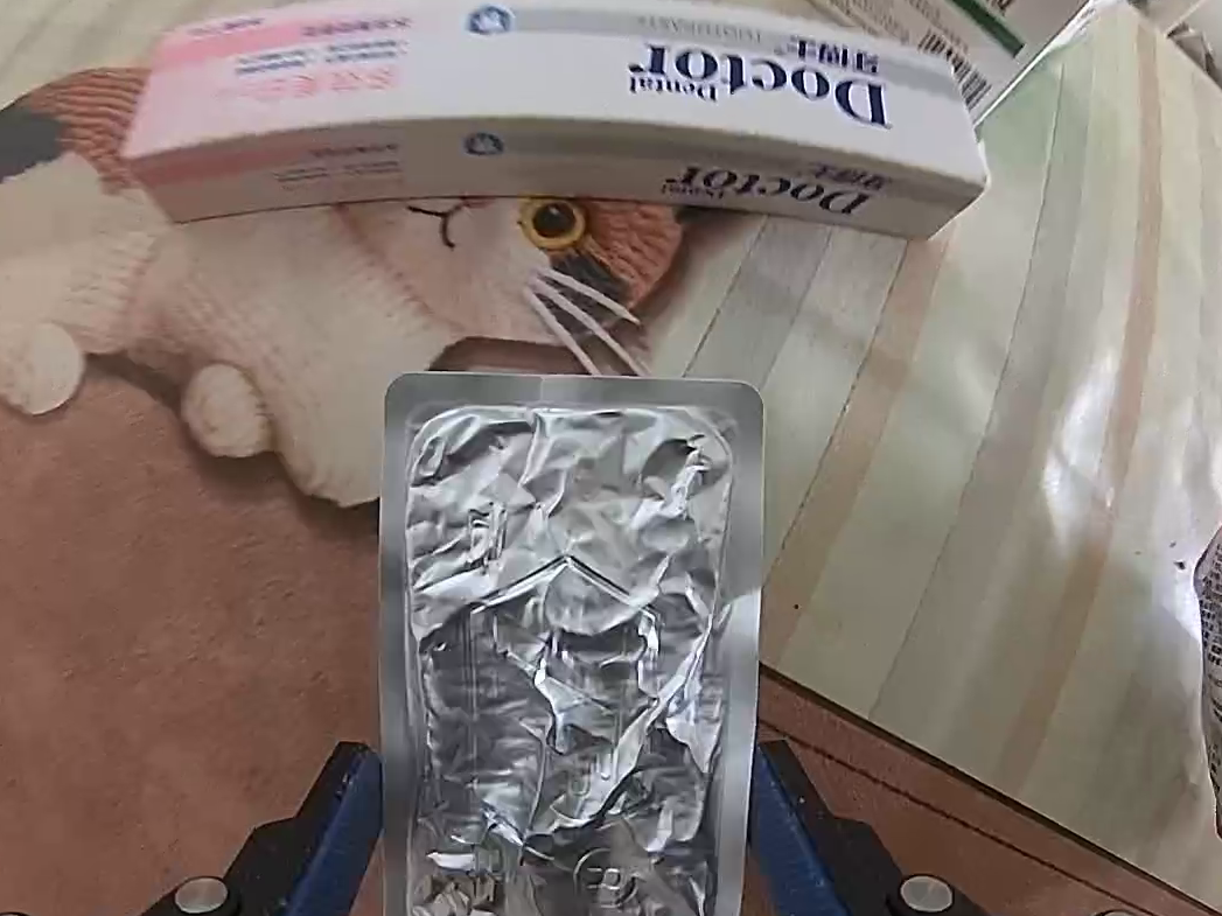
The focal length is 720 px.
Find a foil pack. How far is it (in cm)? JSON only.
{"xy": [570, 685], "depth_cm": 15.9}
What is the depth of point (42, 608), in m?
0.18
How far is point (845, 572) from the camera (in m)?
0.19
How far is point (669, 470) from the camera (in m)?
0.16
